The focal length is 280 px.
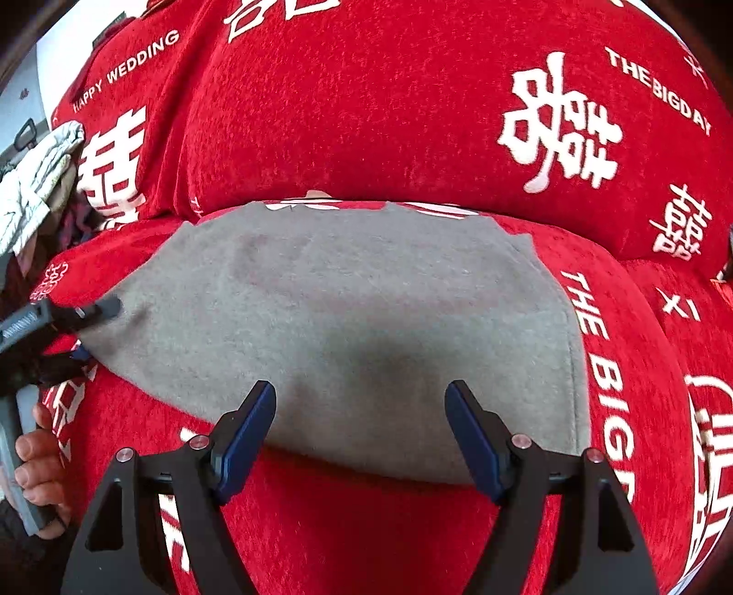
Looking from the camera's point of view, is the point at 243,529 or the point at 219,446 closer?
the point at 219,446

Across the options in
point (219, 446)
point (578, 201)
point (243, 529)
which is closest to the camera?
point (219, 446)

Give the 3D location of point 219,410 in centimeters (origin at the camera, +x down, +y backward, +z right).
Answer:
(6.0, -15.2, -8.7)

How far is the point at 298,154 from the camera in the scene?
1.069 ft

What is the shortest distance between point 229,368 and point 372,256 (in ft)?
0.504

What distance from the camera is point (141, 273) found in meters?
0.252

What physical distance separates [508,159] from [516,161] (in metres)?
0.012

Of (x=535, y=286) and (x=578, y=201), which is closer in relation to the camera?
(x=535, y=286)

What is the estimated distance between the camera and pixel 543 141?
0.780 ft

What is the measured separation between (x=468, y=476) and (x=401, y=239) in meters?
0.219

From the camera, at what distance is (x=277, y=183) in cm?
37.1

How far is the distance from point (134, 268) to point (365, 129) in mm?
410

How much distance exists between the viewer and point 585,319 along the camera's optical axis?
0.630ft

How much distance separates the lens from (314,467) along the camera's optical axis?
131mm

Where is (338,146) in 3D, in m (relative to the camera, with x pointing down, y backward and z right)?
(-0.209, -0.309, -0.025)

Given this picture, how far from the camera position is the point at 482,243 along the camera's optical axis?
0.845 feet

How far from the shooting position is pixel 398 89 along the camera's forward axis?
0.249m

